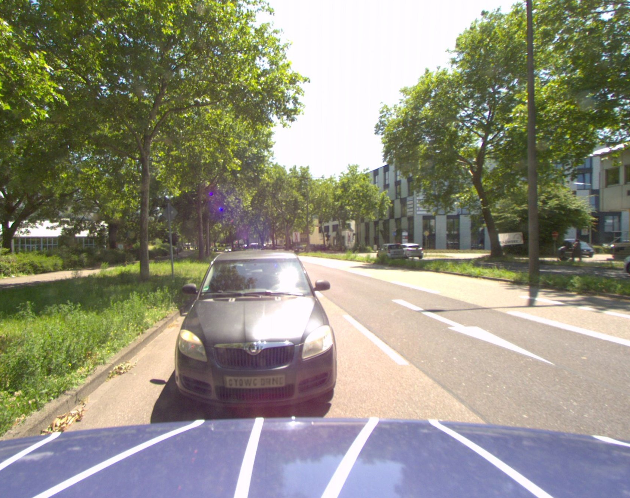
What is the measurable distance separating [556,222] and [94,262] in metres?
43.8

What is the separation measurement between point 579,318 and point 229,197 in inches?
1267

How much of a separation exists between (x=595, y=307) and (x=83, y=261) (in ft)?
84.2

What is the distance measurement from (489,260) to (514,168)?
6.75 m

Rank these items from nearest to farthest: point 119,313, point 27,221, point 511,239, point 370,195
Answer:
1. point 119,313
2. point 27,221
3. point 511,239
4. point 370,195

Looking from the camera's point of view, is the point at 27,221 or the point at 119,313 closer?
the point at 119,313

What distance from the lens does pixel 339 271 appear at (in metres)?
20.3

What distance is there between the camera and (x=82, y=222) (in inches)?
1347

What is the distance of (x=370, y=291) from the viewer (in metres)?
12.0

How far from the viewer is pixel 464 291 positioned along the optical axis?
473 inches

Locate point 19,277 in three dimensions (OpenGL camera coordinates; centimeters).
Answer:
(-1478, -143, -1472)

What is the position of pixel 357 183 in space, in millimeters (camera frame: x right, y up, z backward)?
(6729, 11374, -61134)

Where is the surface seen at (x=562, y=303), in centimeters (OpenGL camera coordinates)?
(613, -139, -984)

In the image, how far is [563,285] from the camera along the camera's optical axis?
11566mm

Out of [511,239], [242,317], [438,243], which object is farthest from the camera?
[438,243]

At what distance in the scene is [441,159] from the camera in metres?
29.1

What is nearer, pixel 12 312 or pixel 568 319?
pixel 12 312

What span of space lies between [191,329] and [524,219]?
137 feet

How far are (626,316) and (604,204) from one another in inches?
1189

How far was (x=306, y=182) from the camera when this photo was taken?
55511 millimetres

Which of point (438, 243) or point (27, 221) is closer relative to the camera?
point (27, 221)

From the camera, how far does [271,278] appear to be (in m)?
4.81

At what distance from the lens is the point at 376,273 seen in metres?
18.5
